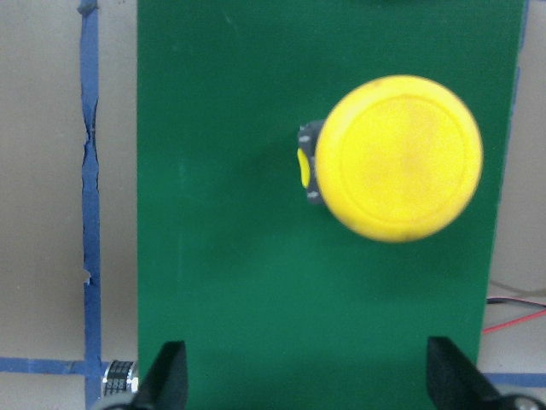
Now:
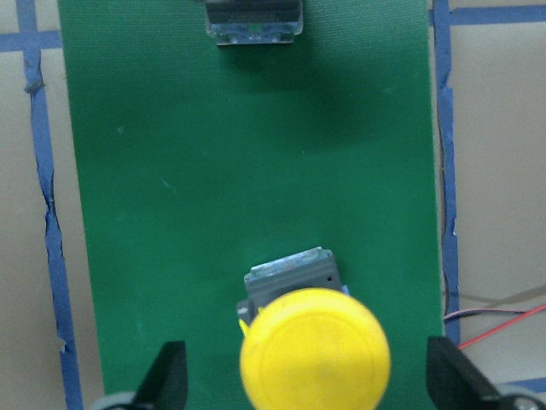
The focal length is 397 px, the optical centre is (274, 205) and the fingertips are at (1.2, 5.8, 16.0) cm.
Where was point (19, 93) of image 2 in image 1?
[71, 12]
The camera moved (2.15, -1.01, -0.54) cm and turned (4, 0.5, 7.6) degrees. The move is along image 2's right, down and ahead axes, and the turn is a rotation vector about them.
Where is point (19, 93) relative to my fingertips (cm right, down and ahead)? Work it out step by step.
Same point in image 1: (71, 12)
Lens distortion: small
With the camera's turn undone = (71, 12) rotated by (-4, -0.5, -7.6) degrees = (51, 72)
Disparity in x = 51 - 19 = 32 px
Pixels from centre = 51 - 274 = -223 px
Depth = (focal length * move right - pixels from centre * move ahead) / disparity = (397 * 2.15 - (-223) * (-0.54)) / 32 = (853.55 - 120.42) / 32 = 733.13 / 32 = 22.9 cm
Right of the camera = (x - centre x) * depth / focal length = (19 - 274) * 22.9 / 397 = -14.7 cm
Down from the camera = (y - centre y) * depth / focal length = (93 - 205) * 22.9 / 397 = -6.5 cm
From the fingertips = (right, down, depth) - fingertips = (-14.7, -6.5, 22.9) - (1.2, 5.8, 16.0) = (-15.9, -12.3, 6.9) cm
Would the fingertips close on that exact spot? no
